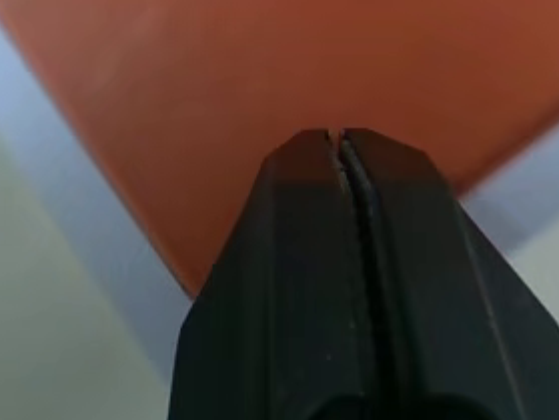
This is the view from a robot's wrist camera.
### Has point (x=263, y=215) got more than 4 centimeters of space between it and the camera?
Yes

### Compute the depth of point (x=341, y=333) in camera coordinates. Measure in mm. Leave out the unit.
65

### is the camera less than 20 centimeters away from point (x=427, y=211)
Yes

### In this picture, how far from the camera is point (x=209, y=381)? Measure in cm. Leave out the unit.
6.4

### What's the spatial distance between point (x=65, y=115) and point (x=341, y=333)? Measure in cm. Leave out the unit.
5.9

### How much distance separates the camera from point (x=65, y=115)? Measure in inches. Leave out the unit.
4.2

